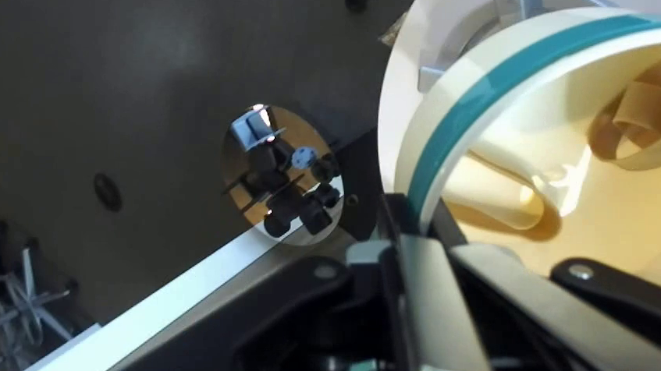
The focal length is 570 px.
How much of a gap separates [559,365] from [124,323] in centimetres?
156.2

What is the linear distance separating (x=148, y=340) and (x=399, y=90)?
1.29 m

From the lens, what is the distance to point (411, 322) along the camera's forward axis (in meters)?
0.10

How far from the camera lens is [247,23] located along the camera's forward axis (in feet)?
6.50

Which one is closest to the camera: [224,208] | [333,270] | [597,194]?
[333,270]

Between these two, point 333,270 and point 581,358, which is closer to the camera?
point 581,358

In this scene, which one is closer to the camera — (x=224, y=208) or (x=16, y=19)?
(x=224, y=208)

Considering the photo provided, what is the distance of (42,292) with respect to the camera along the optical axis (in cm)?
350.3

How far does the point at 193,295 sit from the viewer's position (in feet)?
5.41

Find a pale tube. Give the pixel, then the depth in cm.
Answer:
[491, 193], 20.9 cm

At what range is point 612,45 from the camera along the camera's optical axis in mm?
131

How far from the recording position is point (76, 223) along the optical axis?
10.281ft

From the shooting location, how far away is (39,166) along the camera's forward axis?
313.5 centimetres

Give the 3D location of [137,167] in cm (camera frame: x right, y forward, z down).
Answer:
(-90.2, 264.3, -8.3)

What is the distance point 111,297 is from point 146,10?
1713mm

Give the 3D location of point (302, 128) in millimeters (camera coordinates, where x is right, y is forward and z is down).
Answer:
(-81, 1616, -164)

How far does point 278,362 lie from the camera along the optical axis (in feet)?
0.32

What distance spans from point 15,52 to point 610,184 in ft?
10.53
